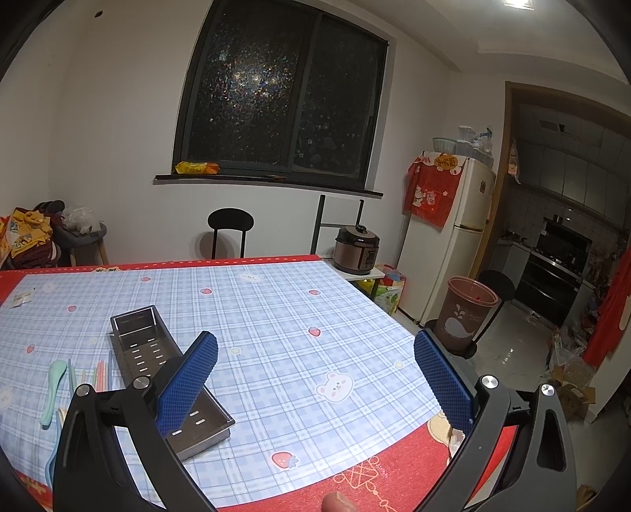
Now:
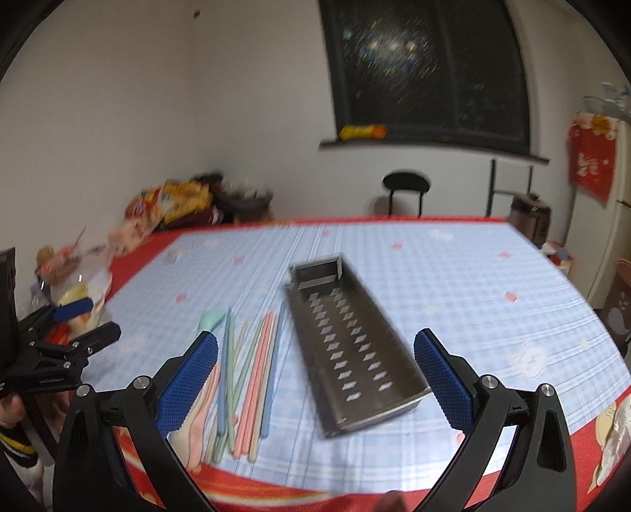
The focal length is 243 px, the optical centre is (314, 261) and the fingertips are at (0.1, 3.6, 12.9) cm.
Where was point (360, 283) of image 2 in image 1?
[169, 332]
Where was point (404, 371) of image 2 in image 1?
[211, 408]
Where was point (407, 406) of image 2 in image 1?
[217, 435]
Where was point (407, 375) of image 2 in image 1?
[213, 411]
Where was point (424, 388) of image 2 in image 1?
[227, 420]
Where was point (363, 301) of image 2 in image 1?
[172, 349]
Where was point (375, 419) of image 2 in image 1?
[195, 448]
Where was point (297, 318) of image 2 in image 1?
[121, 367]
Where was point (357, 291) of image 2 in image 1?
[167, 339]
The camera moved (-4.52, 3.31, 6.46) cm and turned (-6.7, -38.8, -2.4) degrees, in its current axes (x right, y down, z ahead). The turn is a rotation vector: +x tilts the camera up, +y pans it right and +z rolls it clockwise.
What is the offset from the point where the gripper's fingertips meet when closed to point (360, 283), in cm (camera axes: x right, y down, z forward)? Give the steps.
In image 1: (169, 332)
Lens distortion: too large to triangulate
Estimated depth ≈ 34.2 cm
Right of the camera ≈ 6.7 cm
Down from the camera ≈ 3.1 cm
Offset = (right, down, depth) − fingertips = (6.7, 3.1, 34.2) − (0.1, 3.6, 12.9) = (6.6, -0.5, 21.3) cm
Between the fingers? no
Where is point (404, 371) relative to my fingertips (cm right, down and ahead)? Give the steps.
In image 1: (211, 408)
Lens distortion: too large to triangulate
Estimated depth ≈ 23.2 cm
Right of the camera ≈ 9.9 cm
Down from the camera ≈ 11.9 cm
Offset = (right, down, depth) − fingertips = (9.9, 11.9, 23.2) − (0.1, 3.6, 12.9) = (9.8, 8.3, 10.3) cm
Between the fingers? no
